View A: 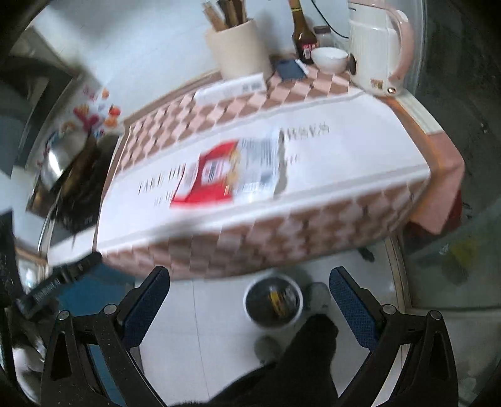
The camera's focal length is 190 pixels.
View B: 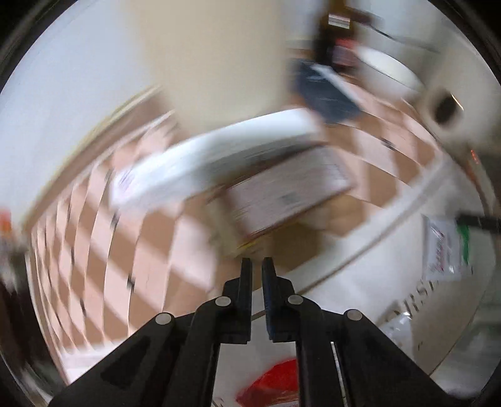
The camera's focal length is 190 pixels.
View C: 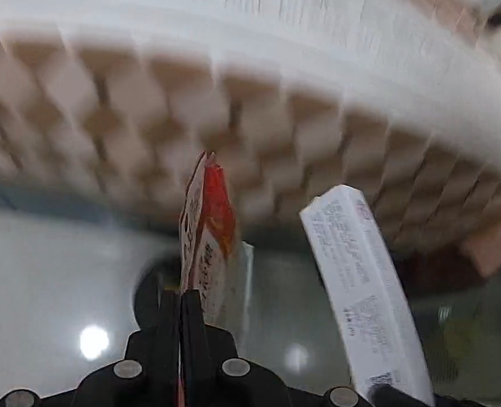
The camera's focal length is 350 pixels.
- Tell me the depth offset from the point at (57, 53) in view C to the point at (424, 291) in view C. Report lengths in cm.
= 75.7
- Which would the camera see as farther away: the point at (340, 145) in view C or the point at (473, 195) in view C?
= point at (473, 195) in view C
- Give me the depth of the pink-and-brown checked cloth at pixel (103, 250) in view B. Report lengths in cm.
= 19.4
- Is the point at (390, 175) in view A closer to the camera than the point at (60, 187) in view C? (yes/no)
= yes
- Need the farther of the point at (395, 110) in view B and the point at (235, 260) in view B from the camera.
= point at (395, 110) in view B
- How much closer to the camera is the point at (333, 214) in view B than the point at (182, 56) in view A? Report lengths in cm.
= 27.1
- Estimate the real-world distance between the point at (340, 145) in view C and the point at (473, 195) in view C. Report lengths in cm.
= 27.3
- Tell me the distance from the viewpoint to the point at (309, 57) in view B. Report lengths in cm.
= 25.4
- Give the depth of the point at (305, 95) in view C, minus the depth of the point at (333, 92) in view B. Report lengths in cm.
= 7.0
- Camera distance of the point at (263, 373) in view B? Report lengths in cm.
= 13.7
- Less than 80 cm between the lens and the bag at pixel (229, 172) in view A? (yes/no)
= yes
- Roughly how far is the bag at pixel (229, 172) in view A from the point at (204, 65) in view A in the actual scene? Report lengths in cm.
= 46.5
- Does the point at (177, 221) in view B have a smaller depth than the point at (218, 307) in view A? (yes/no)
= yes
